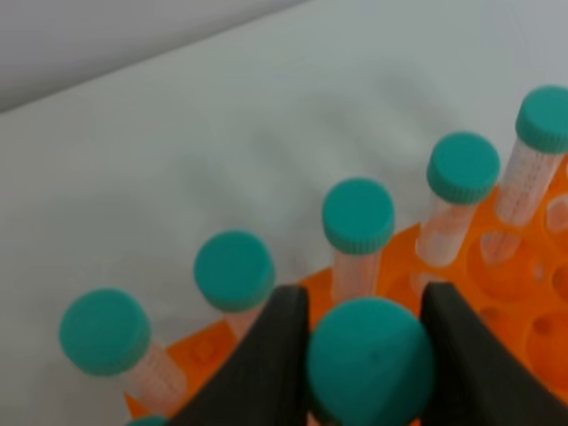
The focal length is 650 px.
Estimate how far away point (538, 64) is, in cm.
34.8
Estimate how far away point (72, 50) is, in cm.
34.7
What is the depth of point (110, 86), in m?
0.35
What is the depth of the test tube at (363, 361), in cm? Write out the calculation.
Physical size ≈ 1.9 cm
Opposite edges: (307, 361), (434, 361)
Apparent size = 434 − 307 = 127 px
Depth = focal length × physical size ÷ apparent size = 650 × 1.9 ÷ 127 = 9.7 cm
